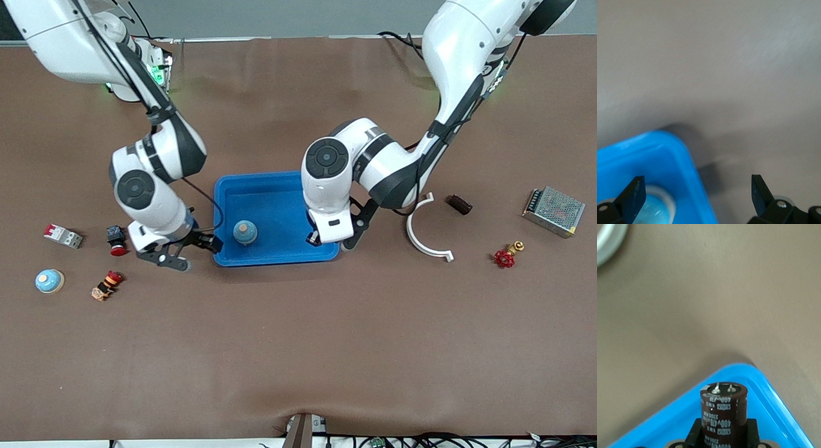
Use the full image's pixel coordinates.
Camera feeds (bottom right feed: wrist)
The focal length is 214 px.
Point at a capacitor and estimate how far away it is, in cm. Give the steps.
Location: (721, 423)
Edge pixels: (702, 423), (746, 423)
Size in the image = 746 − 702 = 44 px
Actual size ≈ 2.7 cm
Depth = focal length × actual size / size in the image = 214 × 2.7 / 44 = 13.1 cm
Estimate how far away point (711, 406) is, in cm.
12.4
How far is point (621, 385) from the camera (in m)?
0.279
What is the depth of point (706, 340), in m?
0.269
